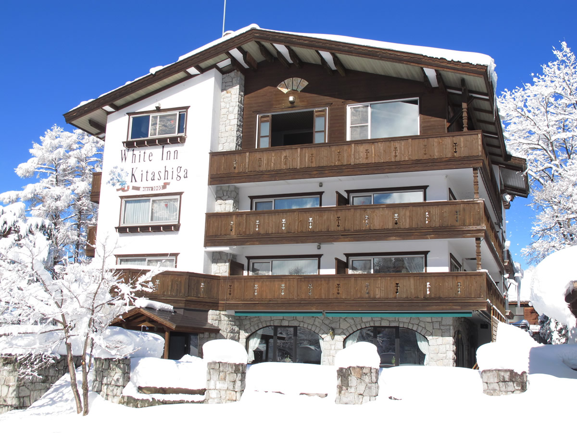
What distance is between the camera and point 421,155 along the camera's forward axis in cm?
2139

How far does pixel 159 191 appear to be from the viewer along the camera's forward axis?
24578 millimetres

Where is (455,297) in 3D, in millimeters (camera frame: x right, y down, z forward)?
(5280, 2568, 19688)

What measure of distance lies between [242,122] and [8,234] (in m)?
13.8

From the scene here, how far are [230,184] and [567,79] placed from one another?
1906cm

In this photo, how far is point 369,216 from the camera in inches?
843

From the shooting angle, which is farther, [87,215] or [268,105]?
[87,215]

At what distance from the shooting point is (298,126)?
26.7m

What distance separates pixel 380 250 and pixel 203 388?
392 inches

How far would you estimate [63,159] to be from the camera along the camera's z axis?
116 ft

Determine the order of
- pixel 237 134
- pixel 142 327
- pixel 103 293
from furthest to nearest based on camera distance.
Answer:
pixel 237 134 > pixel 142 327 > pixel 103 293

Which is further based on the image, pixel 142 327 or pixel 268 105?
pixel 268 105

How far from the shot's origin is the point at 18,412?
571 inches

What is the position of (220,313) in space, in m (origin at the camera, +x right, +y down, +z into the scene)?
(-2.47, 3.57, 22.75)

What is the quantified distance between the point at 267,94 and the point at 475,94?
8.10m

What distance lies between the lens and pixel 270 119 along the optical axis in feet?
81.8

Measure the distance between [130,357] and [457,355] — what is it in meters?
12.2

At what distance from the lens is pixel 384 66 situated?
22953mm

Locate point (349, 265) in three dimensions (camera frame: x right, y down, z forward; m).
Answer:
(2.22, 1.80, 22.72)

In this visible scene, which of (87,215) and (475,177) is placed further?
(87,215)

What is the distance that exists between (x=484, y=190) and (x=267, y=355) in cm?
1089

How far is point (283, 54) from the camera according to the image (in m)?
24.6

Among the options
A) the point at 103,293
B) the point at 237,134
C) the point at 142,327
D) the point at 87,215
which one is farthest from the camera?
the point at 87,215
